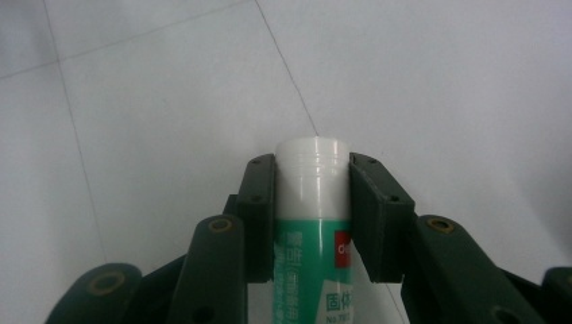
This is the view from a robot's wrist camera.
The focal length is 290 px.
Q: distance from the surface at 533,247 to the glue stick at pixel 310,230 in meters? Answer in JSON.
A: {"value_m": 0.097}
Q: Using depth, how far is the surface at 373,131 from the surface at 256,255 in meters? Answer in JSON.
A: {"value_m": 0.076}
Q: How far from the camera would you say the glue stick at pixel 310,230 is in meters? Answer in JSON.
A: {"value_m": 0.073}
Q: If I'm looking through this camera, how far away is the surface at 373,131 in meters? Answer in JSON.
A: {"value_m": 0.122}
